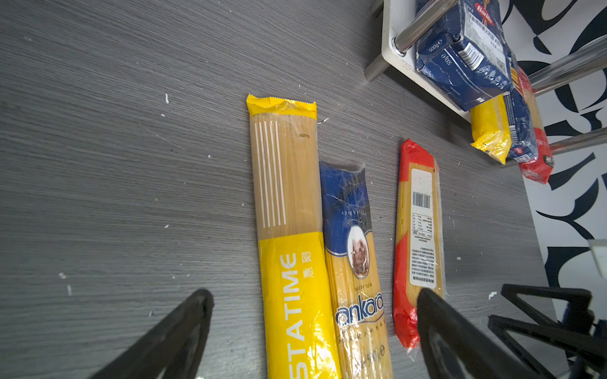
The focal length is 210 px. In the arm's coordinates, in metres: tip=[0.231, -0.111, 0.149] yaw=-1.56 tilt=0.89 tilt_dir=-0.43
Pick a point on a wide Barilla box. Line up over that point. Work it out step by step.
Wide Barilla box: pixel (462, 61)
Going straight down, the gripper lands at: (243, 276)
Offset right in the picture ≈ 0.252 m
Offset up in the picture ≈ 0.261 m
Picture right, in the arm's axes = (cos(yaw), sin(yaw)) = (cos(-1.56), sin(-1.56)) = (0.011, -1.000)
Picture up, in the arm's axes = (-sin(yaw), cos(yaw)) = (1.000, 0.011)
Move = offset right · picture right + offset up · picture up = 0.252 · (0.011, -1.000) + 0.261 · (1.000, 0.011) = (0.264, -0.249) m
Goal = tip + move = (0.231, -0.111) + (0.264, -0.249) = (0.495, -0.360) m
Length of the move = √(0.264² + (-0.249)²) = 0.363 m
Lined up already (within 0.02 m)? 0.363 ≥ 0.02, so no
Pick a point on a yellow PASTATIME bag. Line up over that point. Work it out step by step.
Yellow PASTATIME bag: pixel (300, 332)
Going straight down, the gripper lands at: (243, 276)
Offset right in the picture ≈ 0.044 m
Offset up in the picture ≈ -0.041 m
Picture right, in the arm's axes = (cos(yaw), sin(yaw)) = (cos(-1.56), sin(-1.56)) = (0.011, -1.000)
Picture up, in the arm's axes = (-sin(yaw), cos(yaw)) = (1.000, 0.011)
Move = offset right · picture right + offset up · picture up = 0.044 · (0.011, -1.000) + (-0.041) · (1.000, 0.011) = (-0.041, -0.044) m
Goal = tip + move = (0.231, -0.111) + (-0.041, -0.044) = (0.190, -0.155) m
Length of the move = √((-0.041)² + (-0.044)²) = 0.060 m
Lined up already (within 0.02 m)? 0.060 ≥ 0.02, so no
